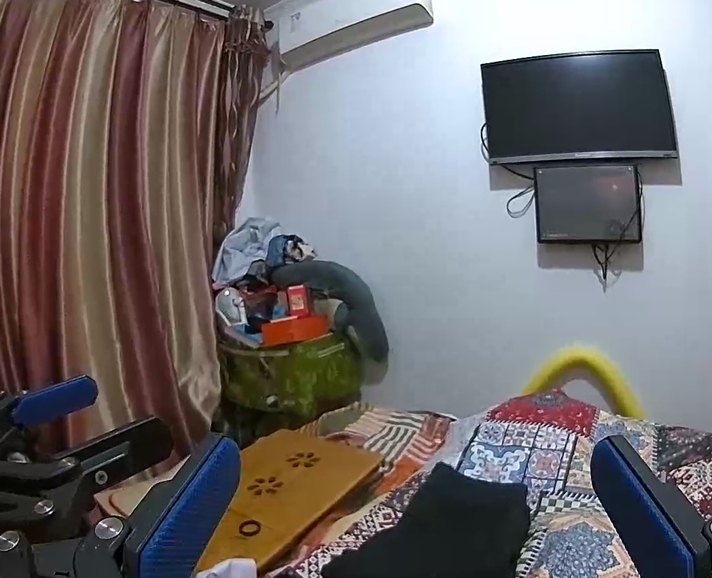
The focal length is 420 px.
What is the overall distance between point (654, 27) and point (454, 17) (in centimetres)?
87.9

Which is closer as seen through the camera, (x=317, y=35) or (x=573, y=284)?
(x=573, y=284)

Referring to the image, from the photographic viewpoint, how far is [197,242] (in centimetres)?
189.3

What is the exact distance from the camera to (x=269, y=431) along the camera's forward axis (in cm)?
185.9

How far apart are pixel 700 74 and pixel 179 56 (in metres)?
2.332

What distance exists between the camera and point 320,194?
2.061 metres

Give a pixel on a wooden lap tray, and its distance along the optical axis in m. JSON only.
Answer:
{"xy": [290, 492], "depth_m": 0.797}

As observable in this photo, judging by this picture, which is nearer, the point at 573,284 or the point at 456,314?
the point at 573,284

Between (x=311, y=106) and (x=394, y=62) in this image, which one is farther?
(x=311, y=106)

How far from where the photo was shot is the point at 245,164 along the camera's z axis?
2.211 m

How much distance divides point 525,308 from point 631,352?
46.4cm

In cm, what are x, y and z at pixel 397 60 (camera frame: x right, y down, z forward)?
(16.3, -108.0, 177.0)

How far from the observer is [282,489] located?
0.805 meters

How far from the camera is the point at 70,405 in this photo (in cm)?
19.6

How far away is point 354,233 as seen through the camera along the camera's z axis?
196.8 centimetres

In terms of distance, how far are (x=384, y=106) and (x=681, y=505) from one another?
1.979 m

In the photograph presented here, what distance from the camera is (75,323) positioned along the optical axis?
4.363 ft

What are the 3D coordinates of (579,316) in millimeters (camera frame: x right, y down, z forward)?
(848, 96, 1443)
